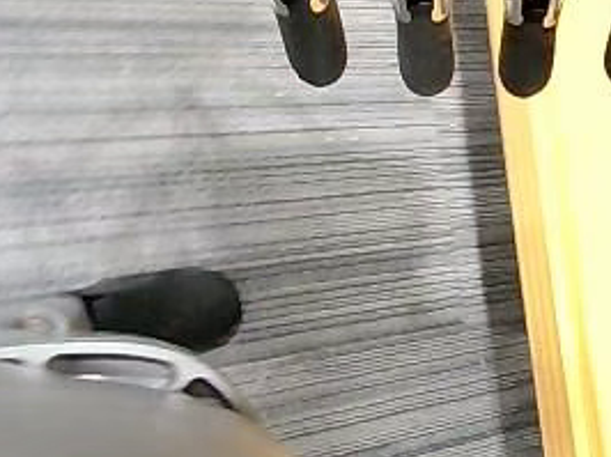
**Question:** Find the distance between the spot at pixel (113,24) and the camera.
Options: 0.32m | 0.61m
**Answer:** 0.61m

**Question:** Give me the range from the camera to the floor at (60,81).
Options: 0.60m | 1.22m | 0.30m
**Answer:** 0.60m

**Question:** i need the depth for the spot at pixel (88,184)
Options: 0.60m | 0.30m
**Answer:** 0.60m

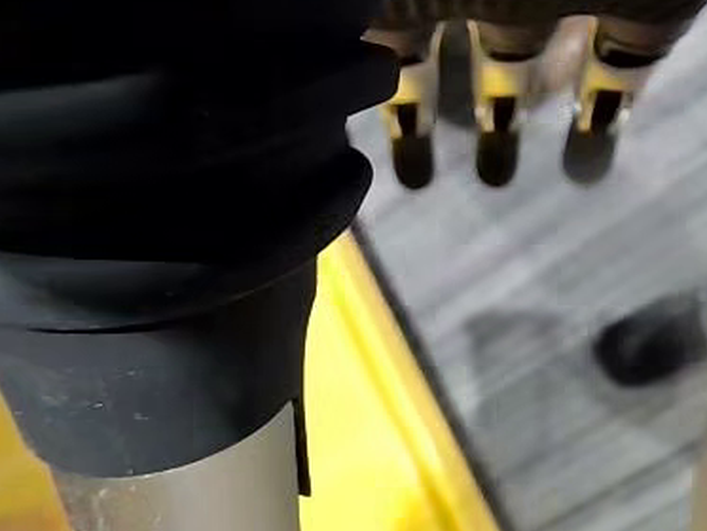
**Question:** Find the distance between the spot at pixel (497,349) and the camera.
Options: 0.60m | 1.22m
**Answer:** 0.60m

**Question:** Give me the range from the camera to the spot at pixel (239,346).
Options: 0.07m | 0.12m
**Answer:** 0.07m

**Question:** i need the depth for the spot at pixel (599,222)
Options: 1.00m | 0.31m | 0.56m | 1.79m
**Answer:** 0.56m

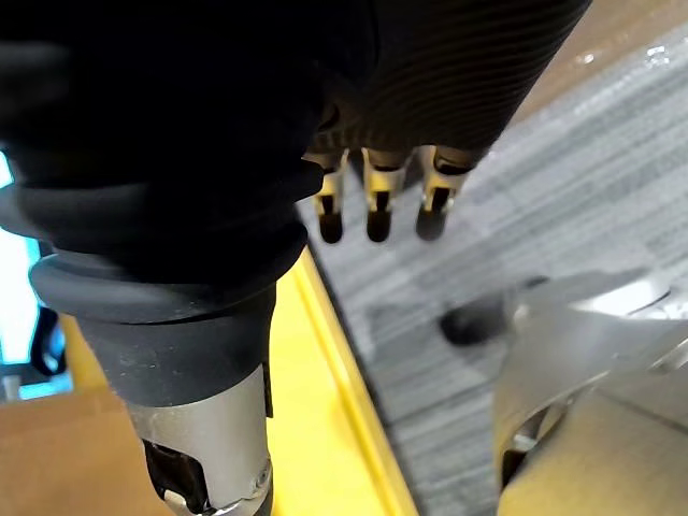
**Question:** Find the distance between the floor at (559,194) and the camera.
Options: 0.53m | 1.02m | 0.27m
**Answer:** 0.53m

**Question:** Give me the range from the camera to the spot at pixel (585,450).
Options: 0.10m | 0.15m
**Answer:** 0.10m

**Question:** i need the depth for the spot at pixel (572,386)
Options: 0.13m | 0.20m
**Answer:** 0.13m

